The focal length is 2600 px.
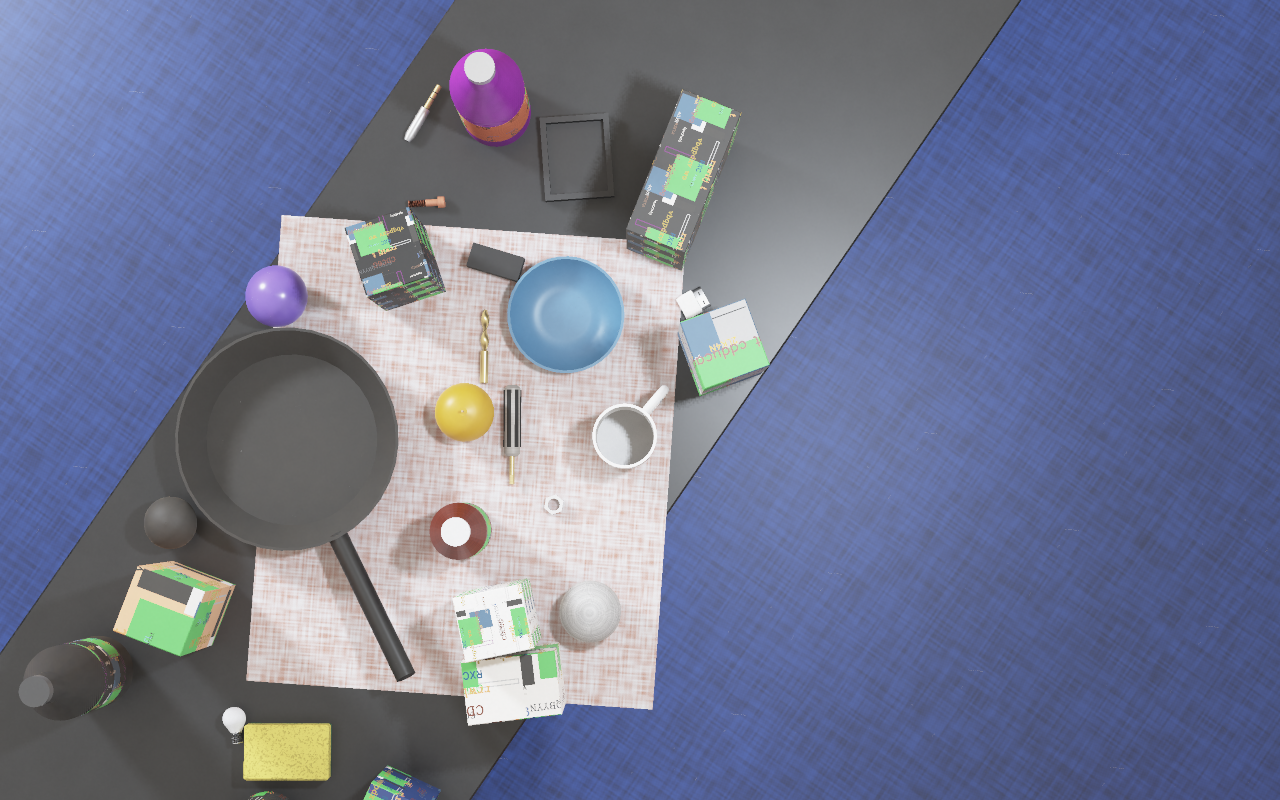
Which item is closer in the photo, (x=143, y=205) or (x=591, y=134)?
(x=591, y=134)

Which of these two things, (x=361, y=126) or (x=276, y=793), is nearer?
(x=276, y=793)

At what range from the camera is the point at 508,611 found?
2.619m

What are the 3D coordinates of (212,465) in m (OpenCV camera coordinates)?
(-0.465, 0.071, 2.825)

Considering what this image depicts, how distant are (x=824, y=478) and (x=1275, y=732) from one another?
689mm

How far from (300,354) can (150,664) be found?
1.228 feet

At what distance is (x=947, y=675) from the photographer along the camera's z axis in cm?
346.0

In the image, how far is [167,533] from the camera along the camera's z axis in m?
2.772

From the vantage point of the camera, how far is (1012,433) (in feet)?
11.389

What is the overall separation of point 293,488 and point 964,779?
1104 millimetres

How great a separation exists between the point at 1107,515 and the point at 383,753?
1.136 m

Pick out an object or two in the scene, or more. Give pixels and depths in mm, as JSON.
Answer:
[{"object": "screwdriver", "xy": [512, 425], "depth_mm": 2813}]

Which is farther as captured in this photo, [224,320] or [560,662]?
[224,320]

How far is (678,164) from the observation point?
8.635ft

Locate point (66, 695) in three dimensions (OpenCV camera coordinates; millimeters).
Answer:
(-572, 295, 2589)

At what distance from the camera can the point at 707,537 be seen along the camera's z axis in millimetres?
3466

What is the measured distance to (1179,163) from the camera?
11.433ft

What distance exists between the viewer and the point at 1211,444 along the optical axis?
11.388 feet
